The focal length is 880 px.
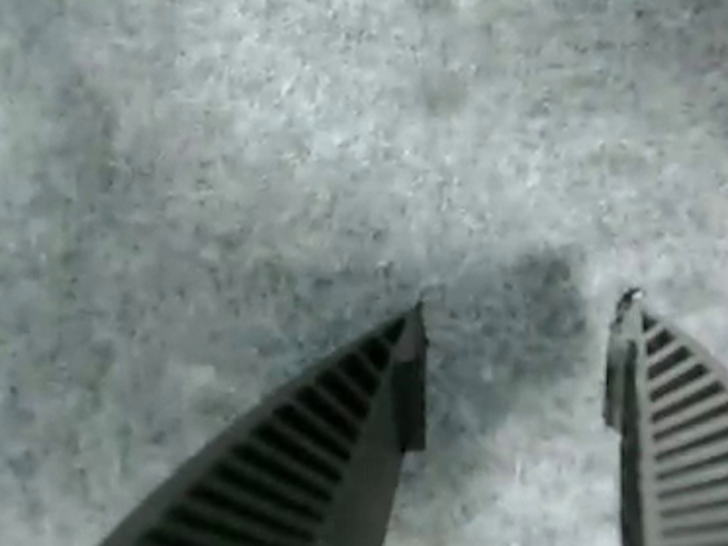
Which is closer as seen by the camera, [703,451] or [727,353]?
[703,451]

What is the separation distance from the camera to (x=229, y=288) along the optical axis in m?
0.148

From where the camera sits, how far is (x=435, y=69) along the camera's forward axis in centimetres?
13.8

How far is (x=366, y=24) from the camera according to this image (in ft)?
0.466

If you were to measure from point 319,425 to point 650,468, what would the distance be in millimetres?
39

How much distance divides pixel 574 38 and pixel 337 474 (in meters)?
0.075

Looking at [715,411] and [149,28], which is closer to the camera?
[715,411]

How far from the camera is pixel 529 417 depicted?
0.443ft

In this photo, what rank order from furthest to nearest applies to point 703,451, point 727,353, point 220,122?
point 220,122 → point 727,353 → point 703,451

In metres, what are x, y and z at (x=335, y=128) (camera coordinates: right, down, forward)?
(-0.005, -0.023, 0.143)

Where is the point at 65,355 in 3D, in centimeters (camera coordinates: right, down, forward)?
(-5.0, 1.4, 15.9)

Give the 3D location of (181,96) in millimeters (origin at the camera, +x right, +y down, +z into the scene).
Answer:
(-31, -30, 151)

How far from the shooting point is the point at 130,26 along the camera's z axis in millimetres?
154

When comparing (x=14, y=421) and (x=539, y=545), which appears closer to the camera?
(x=539, y=545)

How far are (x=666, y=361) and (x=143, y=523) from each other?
0.206 ft

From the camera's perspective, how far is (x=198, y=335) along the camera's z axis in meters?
0.149

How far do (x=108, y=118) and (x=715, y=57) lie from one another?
0.330 feet

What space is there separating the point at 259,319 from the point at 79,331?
33mm

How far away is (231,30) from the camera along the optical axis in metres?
0.149

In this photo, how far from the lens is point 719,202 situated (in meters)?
0.127

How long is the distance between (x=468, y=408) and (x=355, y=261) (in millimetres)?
29

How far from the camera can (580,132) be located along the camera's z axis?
132mm

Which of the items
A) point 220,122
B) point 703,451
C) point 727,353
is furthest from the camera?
point 220,122
